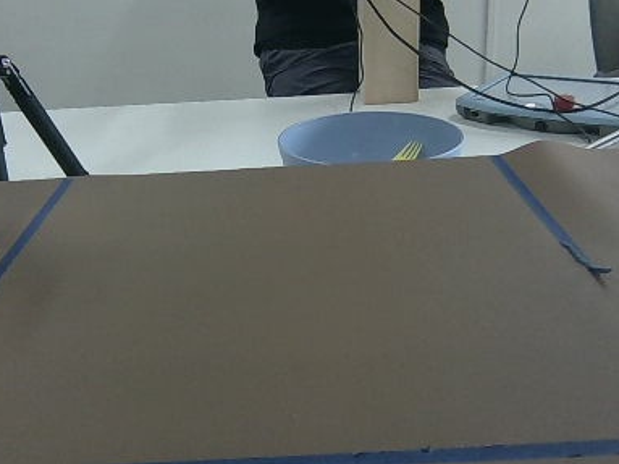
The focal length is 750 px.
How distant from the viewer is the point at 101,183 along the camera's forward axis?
67.8cm

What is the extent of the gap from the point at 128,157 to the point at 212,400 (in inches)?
29.31

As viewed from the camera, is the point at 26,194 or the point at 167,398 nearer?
the point at 167,398

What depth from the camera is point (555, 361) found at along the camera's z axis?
15.96 inches

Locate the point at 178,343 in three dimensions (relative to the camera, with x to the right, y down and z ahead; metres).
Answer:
(-0.075, 0.064, 0.433)

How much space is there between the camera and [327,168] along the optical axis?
0.69 m

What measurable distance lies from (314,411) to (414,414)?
4.9cm

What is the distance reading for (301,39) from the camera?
1.59 m

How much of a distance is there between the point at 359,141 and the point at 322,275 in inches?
15.47

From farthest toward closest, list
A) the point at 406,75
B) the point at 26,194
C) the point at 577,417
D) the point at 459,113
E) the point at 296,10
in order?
the point at 296,10, the point at 406,75, the point at 459,113, the point at 26,194, the point at 577,417

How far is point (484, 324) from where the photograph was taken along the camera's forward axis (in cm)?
44.1

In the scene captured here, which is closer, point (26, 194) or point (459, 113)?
point (26, 194)

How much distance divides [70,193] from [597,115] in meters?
0.73

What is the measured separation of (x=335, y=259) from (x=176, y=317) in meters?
0.12

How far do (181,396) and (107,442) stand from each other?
0.04 m

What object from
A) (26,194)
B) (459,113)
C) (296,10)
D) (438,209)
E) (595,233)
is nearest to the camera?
(595,233)

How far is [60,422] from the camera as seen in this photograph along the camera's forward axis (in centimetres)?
37.1

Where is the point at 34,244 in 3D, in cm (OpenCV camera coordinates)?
(-20.8, 1.0, 56.3)

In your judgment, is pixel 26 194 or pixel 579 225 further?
pixel 26 194

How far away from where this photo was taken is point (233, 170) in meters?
0.69

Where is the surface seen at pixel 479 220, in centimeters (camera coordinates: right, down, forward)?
(12.8, -0.9, 57.2)

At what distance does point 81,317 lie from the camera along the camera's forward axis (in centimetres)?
46.4

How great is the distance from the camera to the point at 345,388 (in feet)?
1.28
